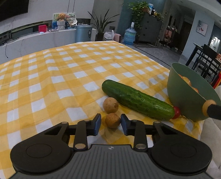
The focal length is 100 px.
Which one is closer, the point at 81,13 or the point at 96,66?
the point at 96,66

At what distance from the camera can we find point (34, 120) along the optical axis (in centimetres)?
13.6

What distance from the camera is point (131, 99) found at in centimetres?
18.4

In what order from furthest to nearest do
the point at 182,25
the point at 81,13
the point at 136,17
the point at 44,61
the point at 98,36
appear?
1. the point at 182,25
2. the point at 136,17
3. the point at 98,36
4. the point at 81,13
5. the point at 44,61

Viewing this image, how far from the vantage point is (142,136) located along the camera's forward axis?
0.230ft

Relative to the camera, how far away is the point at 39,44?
1.084m

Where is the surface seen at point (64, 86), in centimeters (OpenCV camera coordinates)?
(-10.2, -1.1, 21.1)

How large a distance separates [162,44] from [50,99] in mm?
4661

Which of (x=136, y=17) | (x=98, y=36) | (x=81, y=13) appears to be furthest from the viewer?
(x=136, y=17)

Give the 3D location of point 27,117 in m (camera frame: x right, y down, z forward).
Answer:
(-0.149, 0.047, 0.135)

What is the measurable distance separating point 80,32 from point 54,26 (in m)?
0.511

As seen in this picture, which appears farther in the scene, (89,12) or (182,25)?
(182,25)

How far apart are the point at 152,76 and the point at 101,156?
32.2 centimetres

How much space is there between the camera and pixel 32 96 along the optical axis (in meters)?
0.173

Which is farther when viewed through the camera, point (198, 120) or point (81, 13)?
point (81, 13)

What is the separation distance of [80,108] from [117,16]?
8.101ft

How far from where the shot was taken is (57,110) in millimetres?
160

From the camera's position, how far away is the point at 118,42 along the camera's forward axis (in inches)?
78.84

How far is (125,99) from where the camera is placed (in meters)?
0.188

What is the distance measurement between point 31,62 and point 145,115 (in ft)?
1.248

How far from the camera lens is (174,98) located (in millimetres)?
214

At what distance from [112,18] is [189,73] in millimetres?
2242

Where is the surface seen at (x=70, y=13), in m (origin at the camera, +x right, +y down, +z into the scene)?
(-0.683, -1.316, 1.268)
